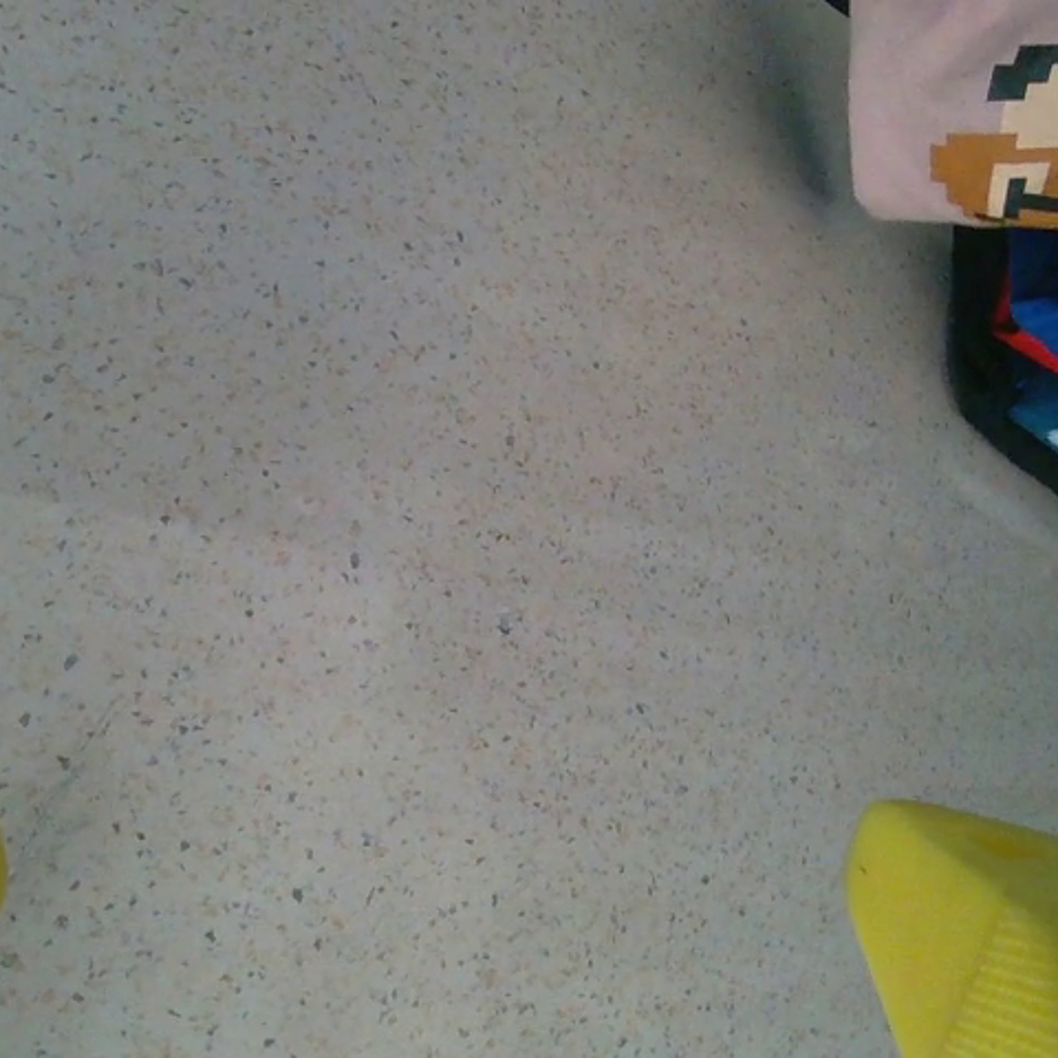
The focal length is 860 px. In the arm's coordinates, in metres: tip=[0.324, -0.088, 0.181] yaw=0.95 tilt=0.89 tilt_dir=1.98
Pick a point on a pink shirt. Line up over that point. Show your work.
Pink shirt: pixel (995, 111)
Spot straight below the gripper: (91, 789)
Gap right in the picture ~ 0.322 m
Gap up in the picture ~ 0.280 m
Picture right, in the arm's axes = (cos(yaw), sin(yaw)) = (cos(0.95), sin(0.95)) = (0.582, 0.813)
Picture up, in the arm's axes = (-sin(yaw), cos(yaw)) = (-0.813, 0.582)
Move = gap right * picture right + gap up * picture up = 0.322 * (0.582, 0.813) + 0.280 * (-0.813, 0.582) = (-0.040, 0.425) m
Target = tip + move = (0.324, -0.088) + (-0.040, 0.425) = (0.284, 0.337) m
Distance to move = sqrt((-0.040)**2 + 0.425**2) = 0.427 m
Already lined up (within 0.02 m)? 0.427 >= 0.02, so no
